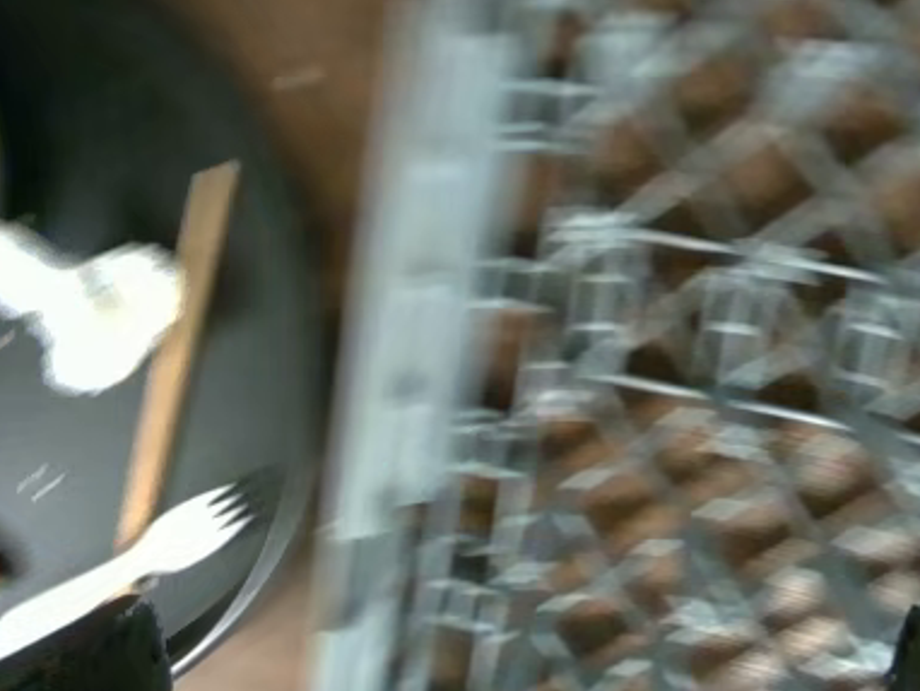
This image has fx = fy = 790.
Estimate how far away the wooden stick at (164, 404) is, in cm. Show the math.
Physical size ≈ 17.7 cm
Edge pixels: (134, 541), (217, 167)
Size in pixels = √((217 − 134)² + (541 − 167)²) = 383 px
Depth = focal length × physical size / size in pixels = 790 × 17.7 / 383 = 36.5 cm
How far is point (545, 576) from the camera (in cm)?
33.2
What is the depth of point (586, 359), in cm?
31.1
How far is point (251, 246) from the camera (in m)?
0.337
